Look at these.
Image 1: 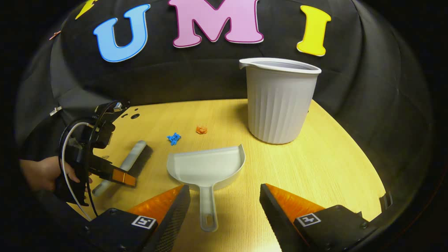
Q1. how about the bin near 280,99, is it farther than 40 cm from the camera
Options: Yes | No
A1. No

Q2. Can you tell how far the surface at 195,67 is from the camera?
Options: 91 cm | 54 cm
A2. 54 cm

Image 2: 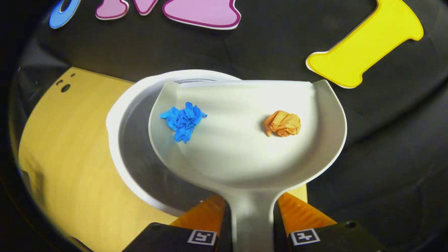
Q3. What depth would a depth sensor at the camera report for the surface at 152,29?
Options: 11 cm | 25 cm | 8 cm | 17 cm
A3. 25 cm

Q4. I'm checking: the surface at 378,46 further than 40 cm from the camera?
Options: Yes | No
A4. No

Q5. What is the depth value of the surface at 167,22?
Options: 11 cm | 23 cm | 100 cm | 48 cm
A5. 23 cm

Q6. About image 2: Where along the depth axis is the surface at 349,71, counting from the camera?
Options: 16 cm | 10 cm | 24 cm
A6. 24 cm

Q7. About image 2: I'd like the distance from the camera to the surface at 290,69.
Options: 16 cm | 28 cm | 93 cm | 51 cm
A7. 28 cm

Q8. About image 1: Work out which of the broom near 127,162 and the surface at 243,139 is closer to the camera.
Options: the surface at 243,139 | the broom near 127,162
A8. the broom near 127,162

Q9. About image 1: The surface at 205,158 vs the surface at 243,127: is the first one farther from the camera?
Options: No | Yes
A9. No

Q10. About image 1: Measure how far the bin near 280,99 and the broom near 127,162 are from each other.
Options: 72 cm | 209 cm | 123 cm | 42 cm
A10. 42 cm

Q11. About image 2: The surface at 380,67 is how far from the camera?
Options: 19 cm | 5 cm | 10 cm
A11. 19 cm

